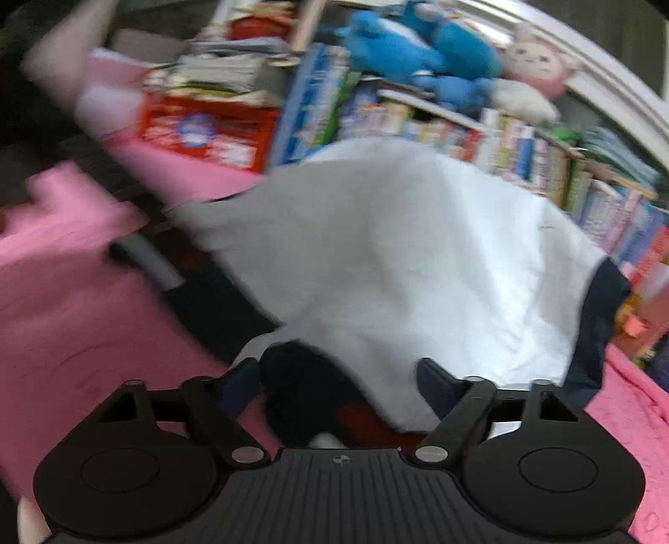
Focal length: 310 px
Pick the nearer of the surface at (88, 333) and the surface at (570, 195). The surface at (88, 333).
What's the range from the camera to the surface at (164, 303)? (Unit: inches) 8 inches.
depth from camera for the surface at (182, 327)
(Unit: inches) 7 inches.
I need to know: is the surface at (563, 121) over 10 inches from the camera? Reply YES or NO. YES.
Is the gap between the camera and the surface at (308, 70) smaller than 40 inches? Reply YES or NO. YES.
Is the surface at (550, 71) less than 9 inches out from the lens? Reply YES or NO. NO.
